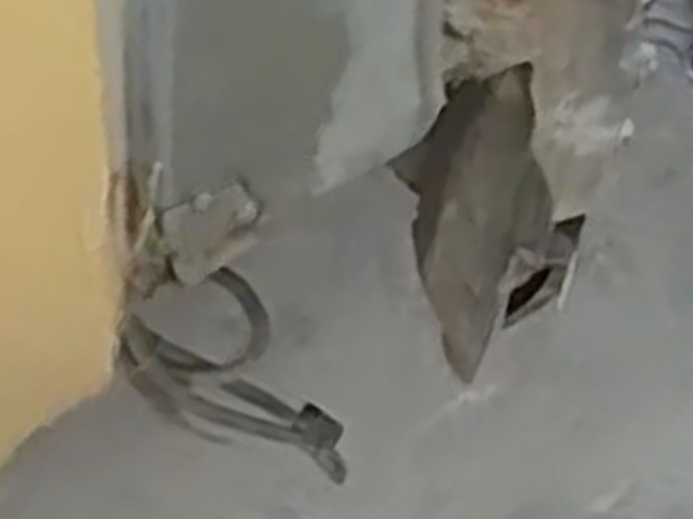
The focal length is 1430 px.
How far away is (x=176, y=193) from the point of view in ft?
1.27

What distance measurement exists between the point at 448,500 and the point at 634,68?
0.81m

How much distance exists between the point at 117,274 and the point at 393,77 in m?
0.10

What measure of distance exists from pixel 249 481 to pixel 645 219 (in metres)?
0.48

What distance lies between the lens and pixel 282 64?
35.2 cm

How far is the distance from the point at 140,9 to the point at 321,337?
1067 mm

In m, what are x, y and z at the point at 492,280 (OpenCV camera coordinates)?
(0.080, 0.012, 0.783)

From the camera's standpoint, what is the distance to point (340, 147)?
0.39 metres

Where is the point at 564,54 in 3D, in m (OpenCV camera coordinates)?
(0.087, -0.082, 0.560)

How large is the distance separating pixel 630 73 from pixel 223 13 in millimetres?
309

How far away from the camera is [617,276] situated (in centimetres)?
144.0

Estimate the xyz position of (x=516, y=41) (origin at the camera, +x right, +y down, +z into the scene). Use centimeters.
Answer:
(6.1, -7.8, 50.8)

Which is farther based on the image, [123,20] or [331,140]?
[331,140]

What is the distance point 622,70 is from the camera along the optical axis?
59.4cm

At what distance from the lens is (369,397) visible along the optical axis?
135.8cm

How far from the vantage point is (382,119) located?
38.4 cm

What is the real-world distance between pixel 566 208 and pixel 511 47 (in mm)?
179

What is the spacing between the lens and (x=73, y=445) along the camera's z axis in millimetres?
1321

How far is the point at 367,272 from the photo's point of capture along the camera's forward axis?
53.48 inches
